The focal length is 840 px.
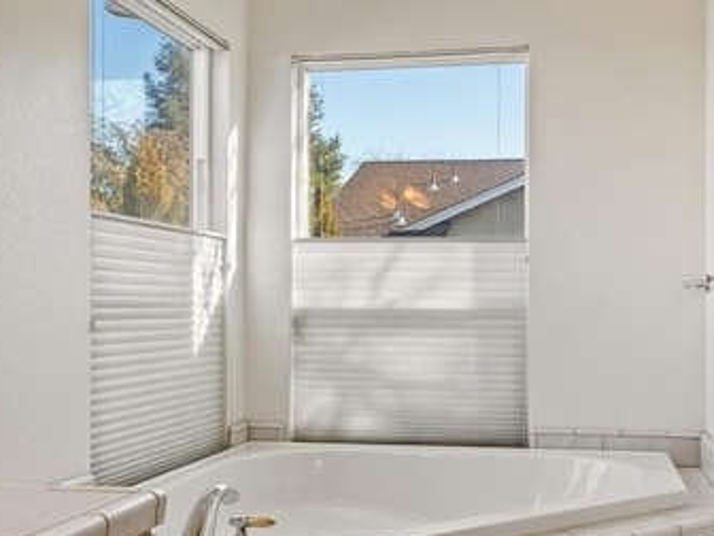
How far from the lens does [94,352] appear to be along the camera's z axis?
94.3 inches

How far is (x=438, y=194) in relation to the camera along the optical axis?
129 inches

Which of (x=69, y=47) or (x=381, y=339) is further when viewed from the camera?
(x=381, y=339)

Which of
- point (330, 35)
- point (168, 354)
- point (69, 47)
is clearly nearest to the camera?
point (69, 47)

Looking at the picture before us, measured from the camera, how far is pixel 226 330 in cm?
323

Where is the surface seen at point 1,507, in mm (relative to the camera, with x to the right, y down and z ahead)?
(-531, 360, 1311)

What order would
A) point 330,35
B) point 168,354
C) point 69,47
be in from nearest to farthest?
point 69,47, point 168,354, point 330,35

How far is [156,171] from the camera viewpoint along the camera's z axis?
2.86 metres

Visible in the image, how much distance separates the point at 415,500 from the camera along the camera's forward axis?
299 centimetres

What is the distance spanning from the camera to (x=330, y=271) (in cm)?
333

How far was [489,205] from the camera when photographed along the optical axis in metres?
3.22

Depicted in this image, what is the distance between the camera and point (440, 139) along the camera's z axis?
10.8ft

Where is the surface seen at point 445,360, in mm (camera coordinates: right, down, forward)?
(342, 357, 3207)

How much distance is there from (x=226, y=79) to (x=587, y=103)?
53.3 inches

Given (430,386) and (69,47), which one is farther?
(430,386)

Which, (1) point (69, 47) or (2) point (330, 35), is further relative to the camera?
(2) point (330, 35)

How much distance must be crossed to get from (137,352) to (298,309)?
857mm

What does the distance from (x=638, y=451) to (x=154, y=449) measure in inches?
65.3

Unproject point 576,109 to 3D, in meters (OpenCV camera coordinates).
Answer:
(0.82, -0.59, 3.09)

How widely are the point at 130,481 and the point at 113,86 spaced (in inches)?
46.6

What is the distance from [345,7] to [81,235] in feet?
5.09

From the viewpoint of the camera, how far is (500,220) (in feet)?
10.5

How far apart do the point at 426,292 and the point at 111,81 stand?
1.34 metres
